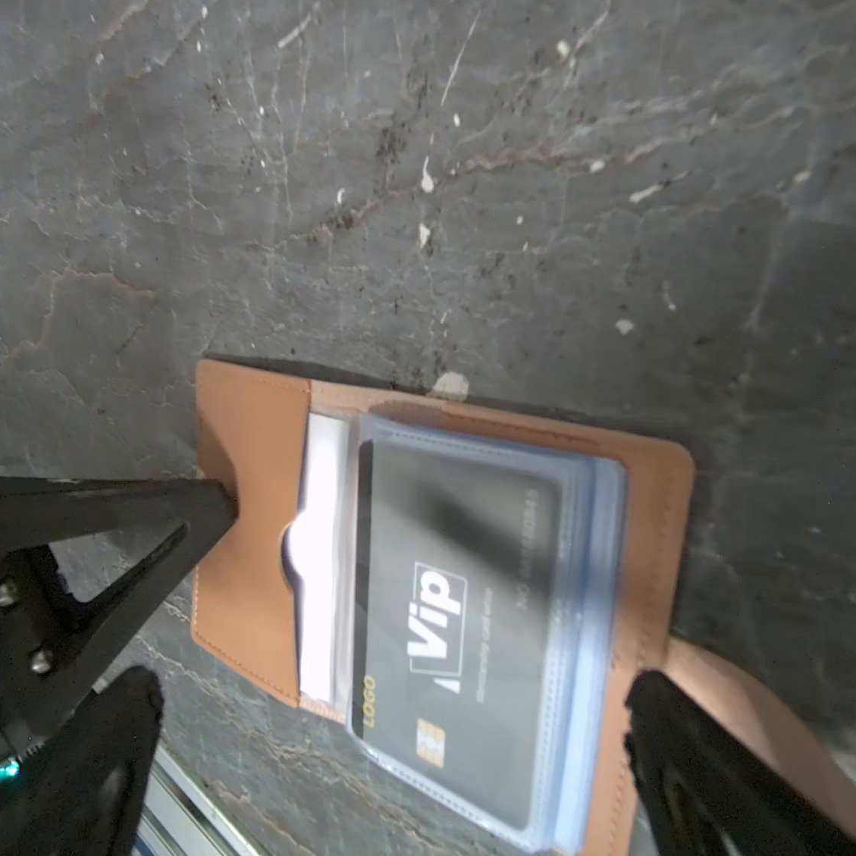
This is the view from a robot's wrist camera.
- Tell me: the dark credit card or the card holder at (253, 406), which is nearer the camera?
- The dark credit card.
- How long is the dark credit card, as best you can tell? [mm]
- About 87 mm.
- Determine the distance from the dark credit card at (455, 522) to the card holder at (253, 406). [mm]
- About 83 mm.
